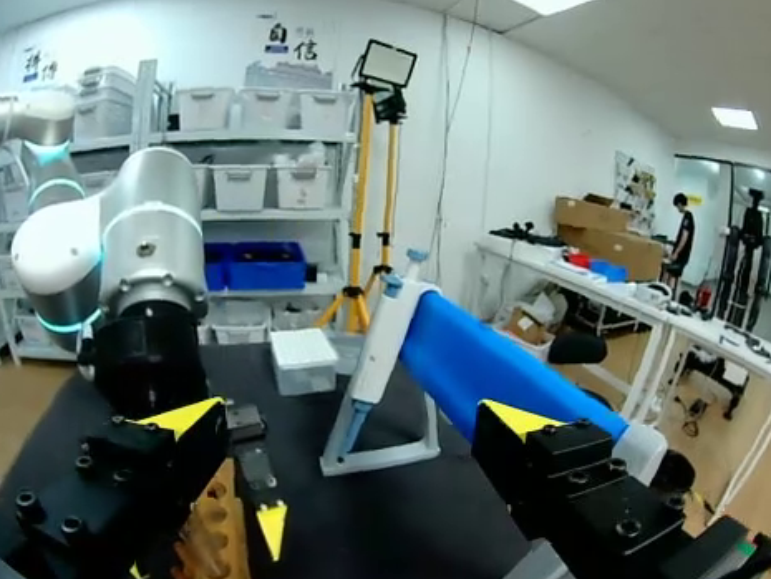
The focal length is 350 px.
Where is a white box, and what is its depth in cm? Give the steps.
Position in the image: (304, 354)
Edges: (273, 365), (338, 358)
Apparent span = sqrt((338 - 273)**2 + (365 - 358)**2) = 65 px
Real span ~ 10.9 cm
Distance from the camera = focal length * real span / apparent span = 350 * 10.9 / 65 = 58.7 cm
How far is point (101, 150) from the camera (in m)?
1.73
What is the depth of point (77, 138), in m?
1.35
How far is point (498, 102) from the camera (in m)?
2.50
